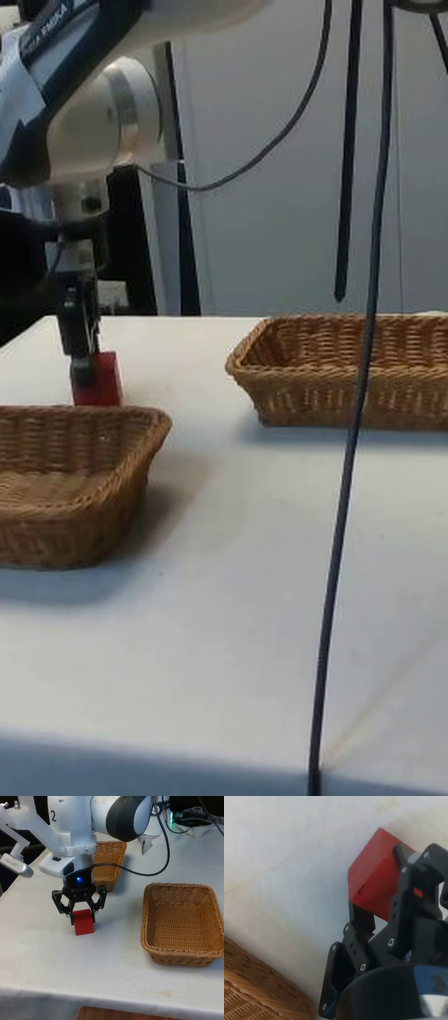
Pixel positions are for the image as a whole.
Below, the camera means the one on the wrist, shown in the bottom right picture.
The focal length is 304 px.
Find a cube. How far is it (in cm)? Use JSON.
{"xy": [372, 881], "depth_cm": 23.1}
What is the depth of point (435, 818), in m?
0.254
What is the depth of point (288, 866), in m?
0.283
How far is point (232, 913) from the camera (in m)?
0.319
